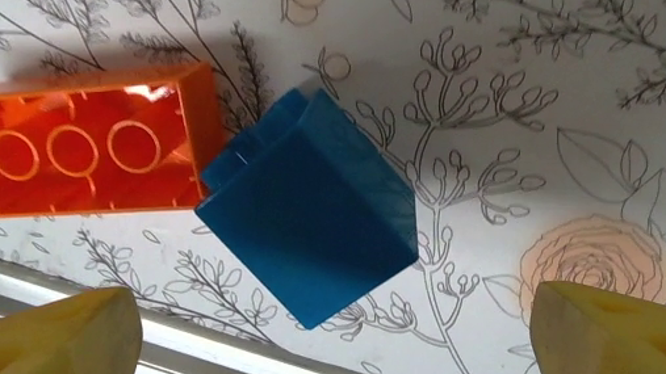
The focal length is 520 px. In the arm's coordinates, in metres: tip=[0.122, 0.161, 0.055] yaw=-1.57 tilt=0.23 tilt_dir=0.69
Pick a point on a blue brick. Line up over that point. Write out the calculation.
Blue brick: at (306, 205)
Where the gripper would land: (345, 261)
Gap right in the picture: about -0.008 m
Gap up in the picture: about 0.013 m
Picture right, in the arm's axes = (cos(yaw), sin(yaw)) = (cos(-1.57), sin(-1.57)) = (0.001, -1.000)
Picture up, in the arm's axes = (-sin(yaw), cos(yaw)) = (1.000, 0.001)
Move = gap right * picture right + gap up * picture up = -0.008 * (0.001, -1.000) + 0.013 * (1.000, 0.001) = (0.013, 0.008) m
New position = tip + move = (0.122, 0.161) + (0.013, 0.008) = (0.135, 0.169) m
Distance to move = sqrt(0.013^2 + 0.008^2) = 0.015 m
Lined up before the move (within 0.02 m)? 0.015 < 0.02, so yes
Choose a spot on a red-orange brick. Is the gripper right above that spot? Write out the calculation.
Red-orange brick: at (76, 155)
Where the gripper would land: (345, 261)
Gap right in the picture: about -0.068 m
Gap up in the picture: about 0.017 m
Picture right, in the arm's axes = (cos(yaw), sin(yaw)) = (cos(-1.57), sin(-1.57)) = (0.001, -1.000)
Picture up, in the arm's axes = (-sin(yaw), cos(yaw)) = (1.000, 0.001)
Move = gap right * picture right + gap up * picture up = -0.068 * (0.001, -1.000) + 0.017 * (1.000, 0.001) = (0.017, 0.068) m
New position = tip + move = (0.122, 0.161) + (0.017, 0.068) = (0.139, 0.229) m
Distance to move = sqrt(0.017^2 + 0.068^2) = 0.070 m
Lined up (within 0.02 m)? 0.070 >= 0.02, so no
